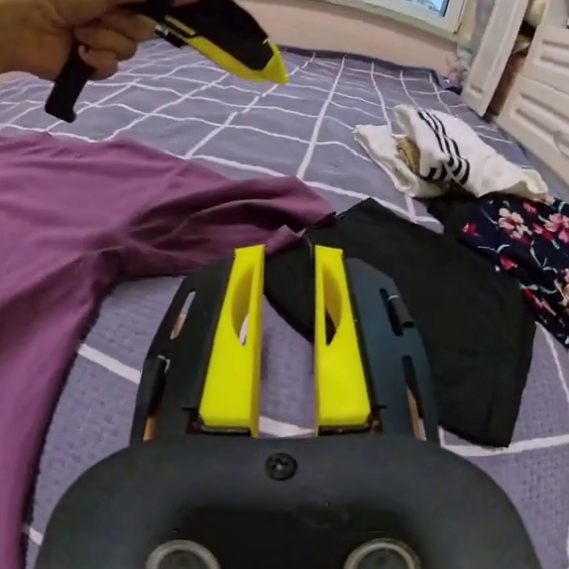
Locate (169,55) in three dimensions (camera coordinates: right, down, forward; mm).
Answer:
(-569, -1068, 981)

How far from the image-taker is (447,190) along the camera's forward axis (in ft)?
1.328

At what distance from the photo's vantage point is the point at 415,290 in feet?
0.893

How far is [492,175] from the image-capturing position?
362mm

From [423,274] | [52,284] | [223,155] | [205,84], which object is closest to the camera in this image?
[52,284]

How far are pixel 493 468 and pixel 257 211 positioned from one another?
351 millimetres

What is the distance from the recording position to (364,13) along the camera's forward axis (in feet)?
3.424

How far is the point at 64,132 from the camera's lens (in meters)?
0.413

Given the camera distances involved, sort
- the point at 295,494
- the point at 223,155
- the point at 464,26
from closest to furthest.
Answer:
the point at 295,494, the point at 223,155, the point at 464,26

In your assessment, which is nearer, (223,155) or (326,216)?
(326,216)

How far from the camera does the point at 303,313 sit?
0.242 meters

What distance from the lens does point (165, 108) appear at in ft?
1.748

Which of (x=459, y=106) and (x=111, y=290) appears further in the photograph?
(x=459, y=106)

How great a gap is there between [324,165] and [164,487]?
46.5 cm

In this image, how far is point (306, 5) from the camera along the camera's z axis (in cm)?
106.5

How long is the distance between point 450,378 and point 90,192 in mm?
471

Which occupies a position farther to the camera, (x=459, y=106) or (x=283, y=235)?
(x=459, y=106)

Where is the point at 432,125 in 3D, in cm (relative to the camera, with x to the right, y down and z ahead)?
(25.6, -26.9, 39.1)

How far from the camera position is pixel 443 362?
0.224 m

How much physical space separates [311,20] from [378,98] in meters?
0.872

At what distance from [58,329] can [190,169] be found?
10.86 inches

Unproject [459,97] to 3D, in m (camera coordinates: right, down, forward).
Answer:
(0.925, -0.963, 1.084)

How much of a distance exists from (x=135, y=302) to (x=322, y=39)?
1.747m
